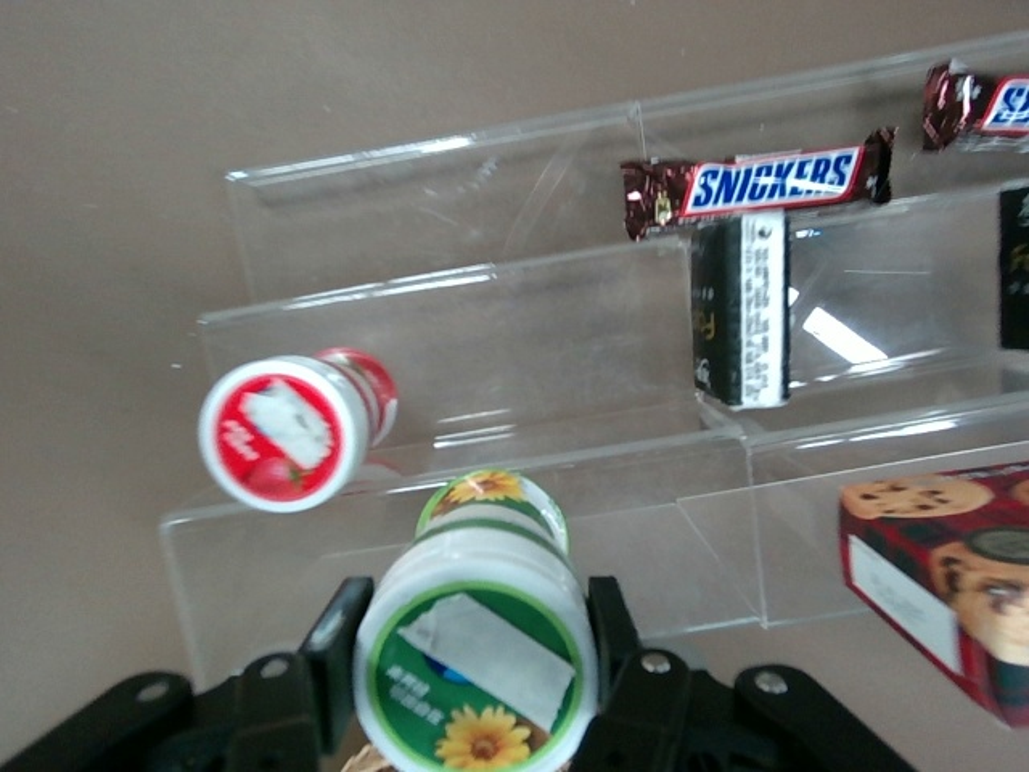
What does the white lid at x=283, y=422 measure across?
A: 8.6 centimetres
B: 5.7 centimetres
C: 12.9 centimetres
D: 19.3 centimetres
B: 5.7 centimetres

